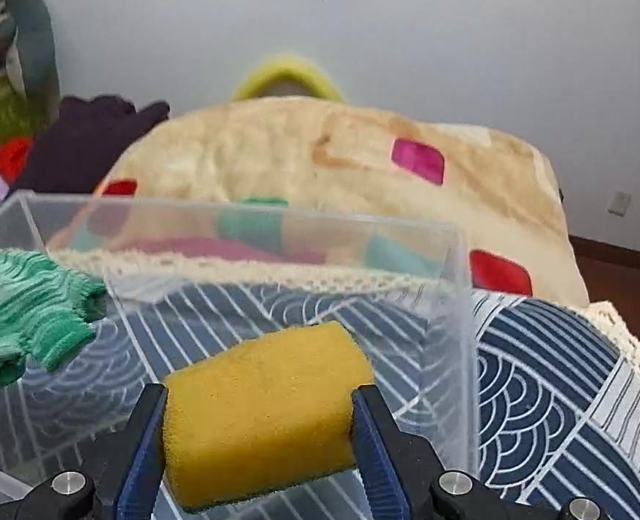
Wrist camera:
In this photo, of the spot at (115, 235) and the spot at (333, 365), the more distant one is the spot at (115, 235).
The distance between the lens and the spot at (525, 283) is 48.6 cm.
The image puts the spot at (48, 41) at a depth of 128.4 cm.
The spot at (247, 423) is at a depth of 10.7 cm.
